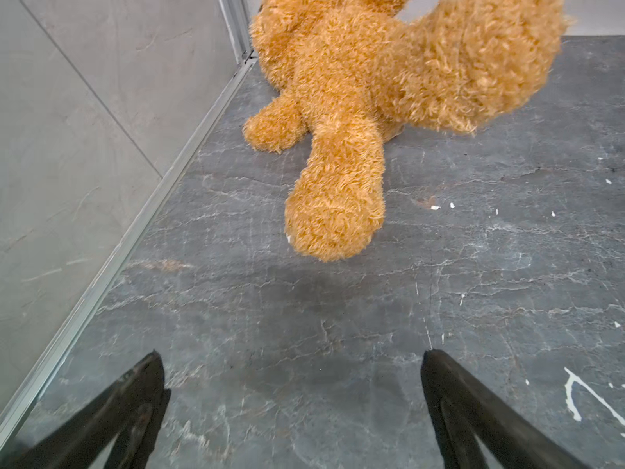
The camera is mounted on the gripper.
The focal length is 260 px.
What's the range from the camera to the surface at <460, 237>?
221 mm.
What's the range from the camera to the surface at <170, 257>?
241 mm.
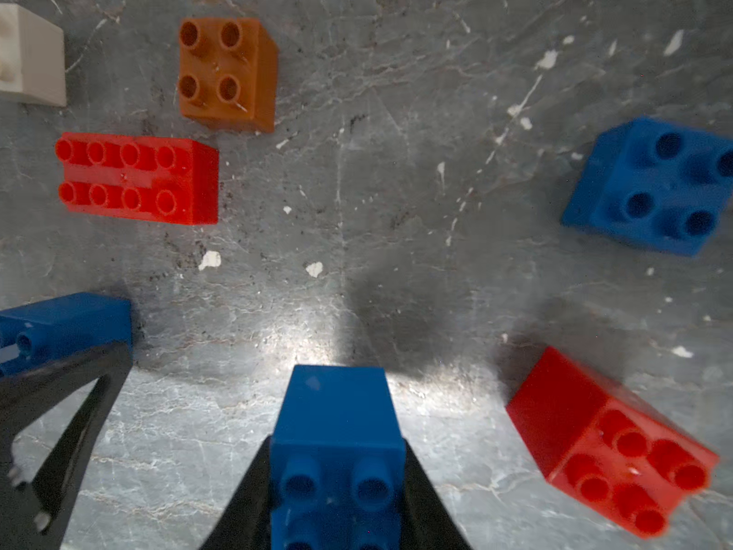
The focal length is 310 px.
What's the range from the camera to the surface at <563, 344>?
131 mm.
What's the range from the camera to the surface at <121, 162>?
121 mm.
